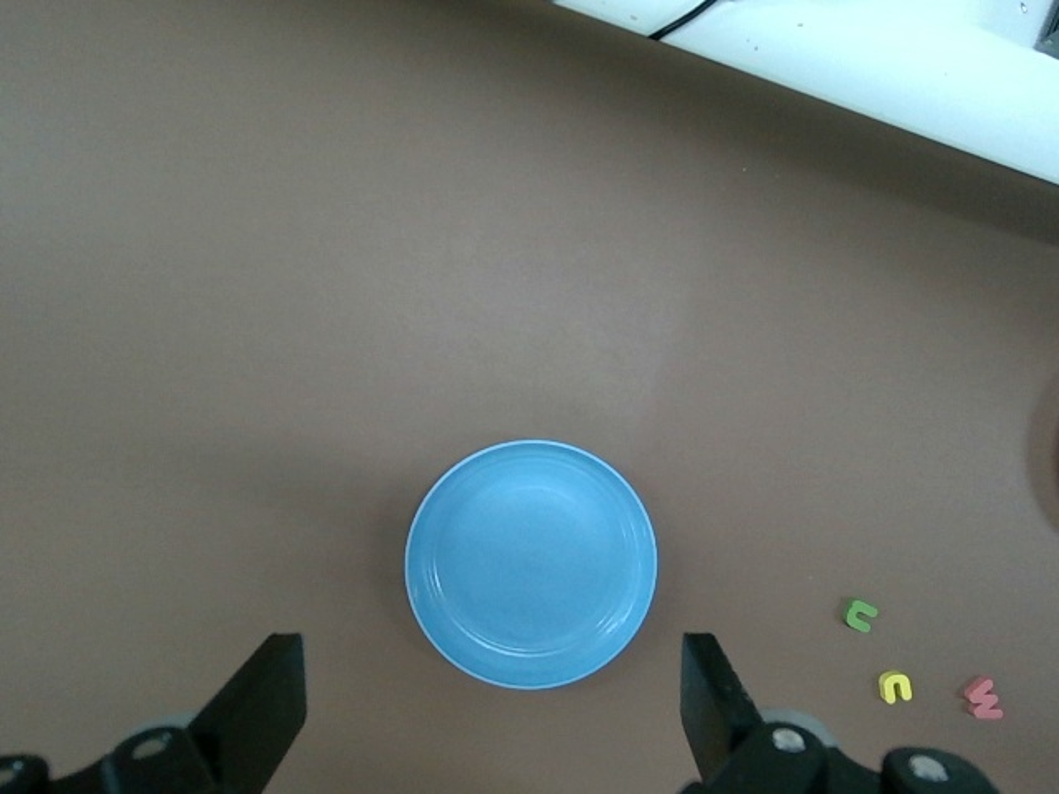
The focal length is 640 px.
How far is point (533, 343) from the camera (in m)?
0.52
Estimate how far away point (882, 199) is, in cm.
53.8
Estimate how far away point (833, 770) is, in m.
0.10
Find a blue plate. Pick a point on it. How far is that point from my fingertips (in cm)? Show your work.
Where the fingertips would meet: pixel (494, 646), depth ≈ 16.4 cm
Blue plate: pixel (531, 558), depth ≈ 52.1 cm
Forward = object depth - fingertip depth = 52.1 - 16.4 = 35.7 cm
Right of the fingertips ≈ 0.8 cm
Down from the fingertips ≈ 6.3 cm
Distance = sqrt(forward^2 + right^2 + down^2) = sqrt(35.7^2 + 0.8^2 + 6.3^2) = 36.3 cm
